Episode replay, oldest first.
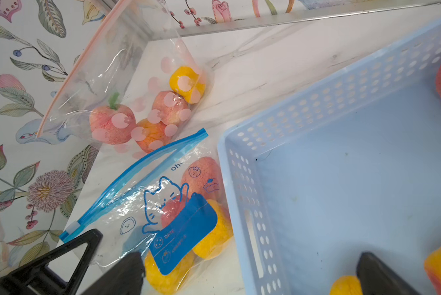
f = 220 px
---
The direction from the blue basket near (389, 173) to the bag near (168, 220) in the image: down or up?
Down.

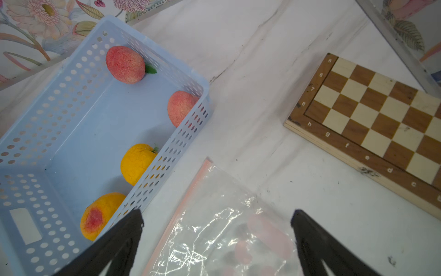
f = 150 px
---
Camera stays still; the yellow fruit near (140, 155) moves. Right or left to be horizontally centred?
Right.

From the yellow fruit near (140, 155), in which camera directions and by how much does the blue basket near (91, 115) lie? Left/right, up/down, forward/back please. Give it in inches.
Left: 6.1 in / up: 2.6 in / forward: 4.0 in.

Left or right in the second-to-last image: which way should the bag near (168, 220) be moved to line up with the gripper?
Right.

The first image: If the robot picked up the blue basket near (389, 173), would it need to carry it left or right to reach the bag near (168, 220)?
Left.

